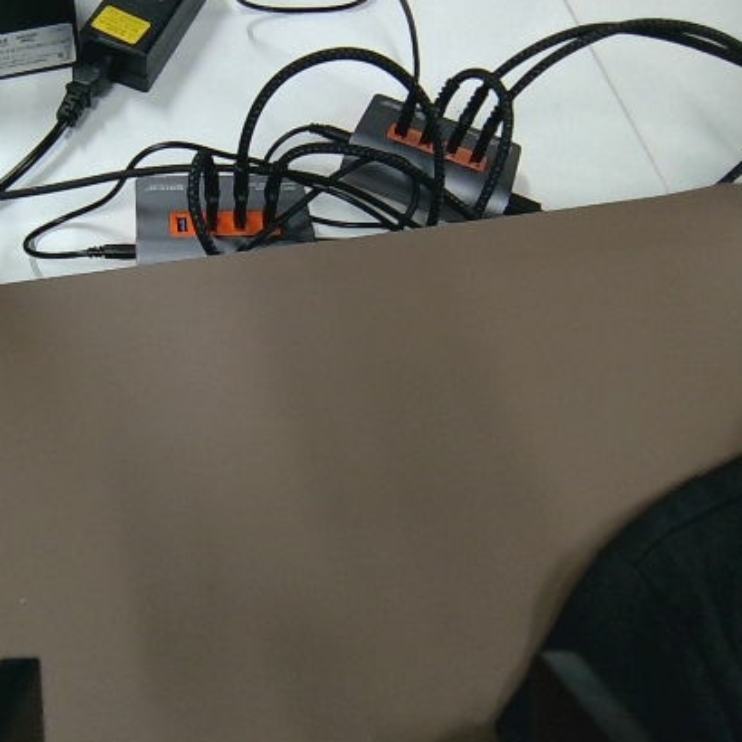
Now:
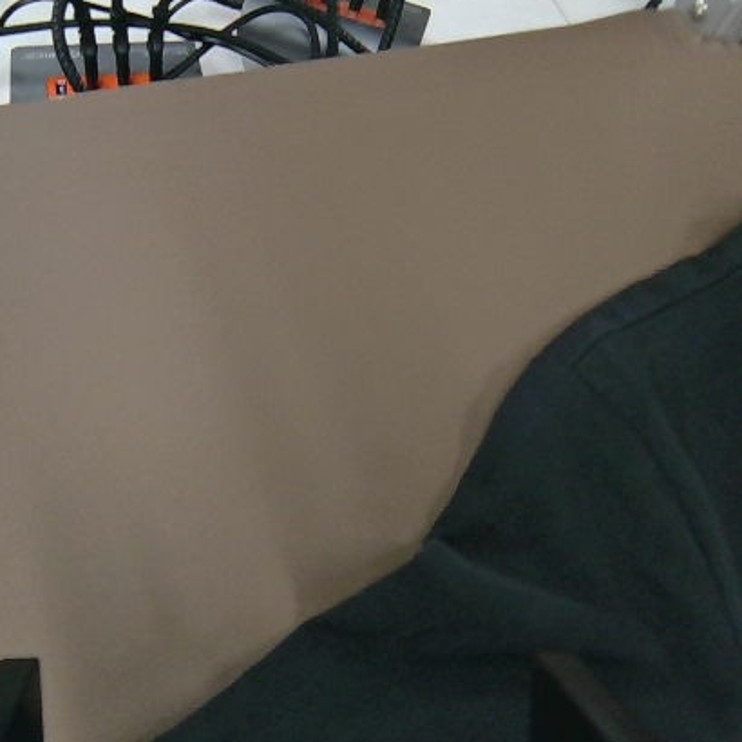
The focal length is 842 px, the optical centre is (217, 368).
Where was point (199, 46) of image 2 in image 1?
[310, 191]
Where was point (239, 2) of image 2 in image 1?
[346, 152]
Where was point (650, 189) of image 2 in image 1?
[721, 377]
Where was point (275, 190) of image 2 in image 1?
[375, 362]
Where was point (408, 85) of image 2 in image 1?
[502, 260]
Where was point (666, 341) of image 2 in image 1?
[724, 541]
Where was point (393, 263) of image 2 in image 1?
[478, 442]
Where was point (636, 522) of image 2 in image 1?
[681, 718]
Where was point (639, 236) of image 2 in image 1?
[707, 425]
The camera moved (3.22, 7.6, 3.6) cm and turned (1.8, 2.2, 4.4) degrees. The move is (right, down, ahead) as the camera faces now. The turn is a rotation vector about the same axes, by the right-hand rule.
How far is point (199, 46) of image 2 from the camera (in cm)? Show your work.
In image 1: (310, 191)
Lens distortion: small
Corrected for the turn = (310, 191) rotated by (-1.8, -2.2, -4.4) degrees = (264, 214)
Shift in y = 214 - 46 = 168 px
Pixels from centre = 214 - 368 = -154 px
Depth = (focal length * move down - pixels from centre * move ahead) / shift = (842 * 7.6 - (-154) * 3.6) / 168 = (6399.2 - (-554.4)) / 168 = 6953.6 / 168 = 41.4 cm
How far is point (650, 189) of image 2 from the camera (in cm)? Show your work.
In image 1: (721, 377)
Lens distortion: small
Corrected for the turn = (721, 377) rotated by (-1.8, -2.2, -4.4) degrees = (678, 366)
Shift in y = 366 - 189 = 177 px
Pixels from centre = 366 - 368 = -2 px
Depth = (focal length * move down - pixels from centre * move ahead) / shift = (842 * 7.6 - (-2) * 3.6) / 177 = (6399.2 - (-7.2)) / 177 = 6406.4 / 177 = 36.2 cm
